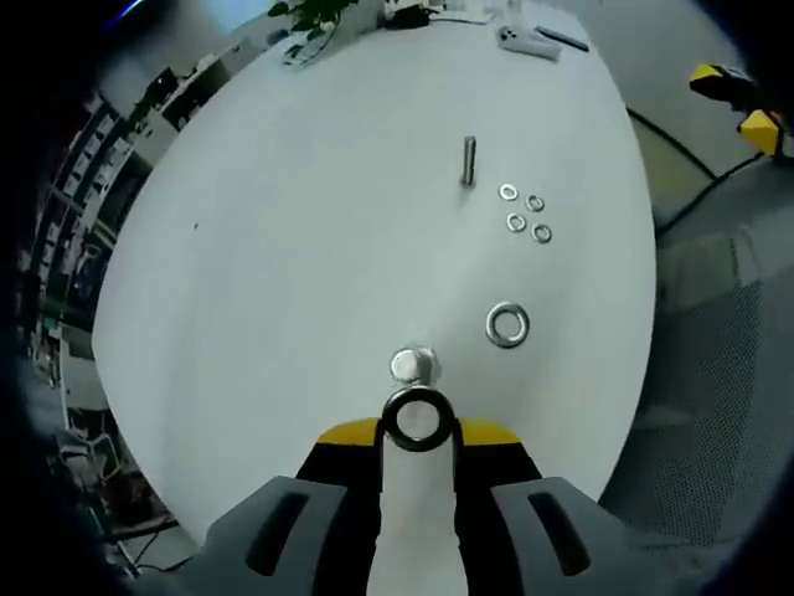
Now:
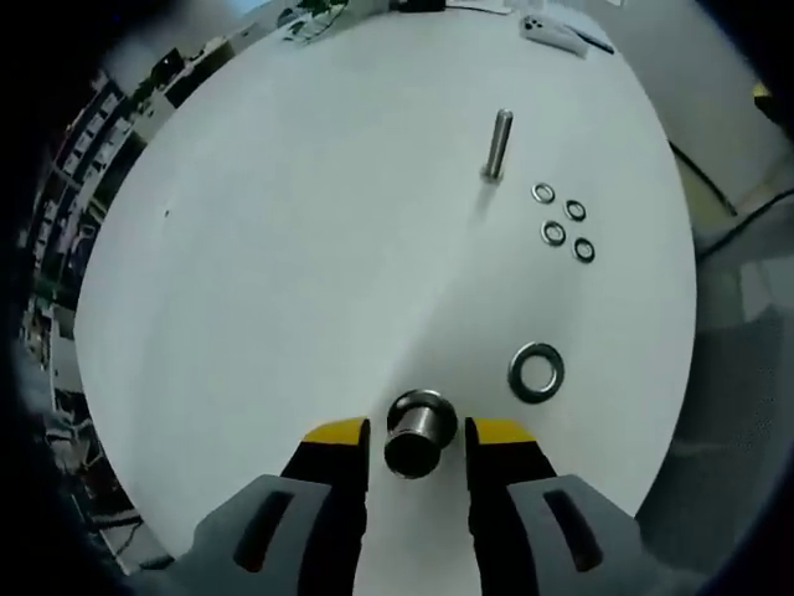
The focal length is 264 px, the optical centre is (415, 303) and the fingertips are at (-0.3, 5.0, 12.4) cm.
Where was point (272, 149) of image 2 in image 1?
[284, 166]
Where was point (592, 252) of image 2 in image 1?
[549, 234]
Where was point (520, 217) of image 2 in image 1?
[490, 214]
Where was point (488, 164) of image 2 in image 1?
[463, 174]
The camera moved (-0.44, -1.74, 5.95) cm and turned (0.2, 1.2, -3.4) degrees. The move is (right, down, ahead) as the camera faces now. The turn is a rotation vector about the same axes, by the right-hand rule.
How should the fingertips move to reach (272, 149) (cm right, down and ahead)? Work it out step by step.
Same point in image 1: (284, 166)
Lens distortion: too large to triangulate
Depth by eye ≈ 20.8 cm
Right of the camera ≈ -14.8 cm
Down from the camera ≈ -15.9 cm
From the fingertips = (right, down, depth) - fingertips = (-14.8, -15.9, 20.8) - (-0.3, 5.0, 12.4) = (-14.5, -20.9, 8.4) cm
Between the fingers? no
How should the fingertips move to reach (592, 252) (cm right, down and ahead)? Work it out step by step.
Same point in image 1: (549, 234)
Lens distortion: too large to triangulate
Depth by eye ≈ 15.3 cm
Right of the camera ≈ 12.5 cm
Down from the camera ≈ -3.6 cm
From the fingertips = (right, down, depth) - fingertips = (12.5, -3.6, 15.3) - (-0.3, 5.0, 12.4) = (12.8, -8.6, 2.9) cm
Between the fingers? no
